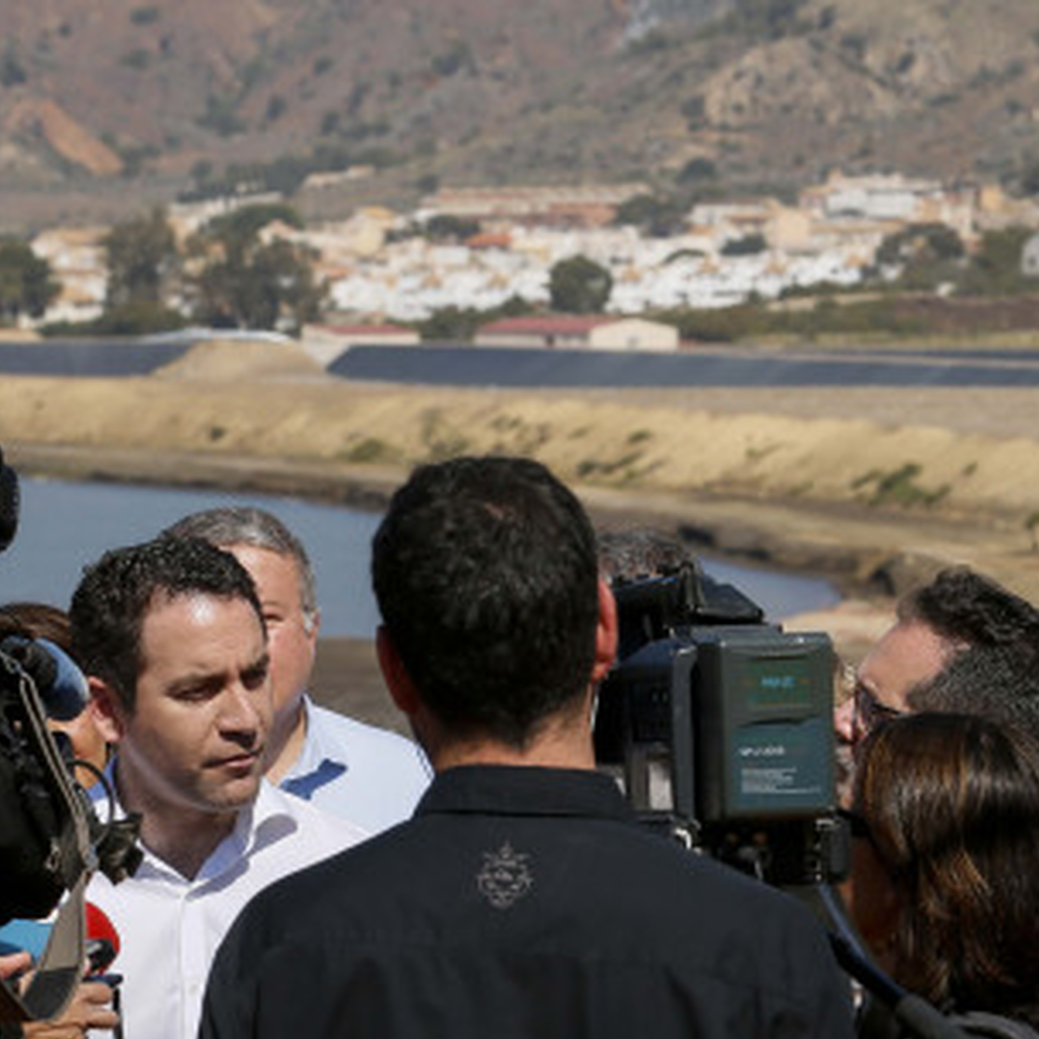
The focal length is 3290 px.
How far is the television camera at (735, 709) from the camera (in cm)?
374.4
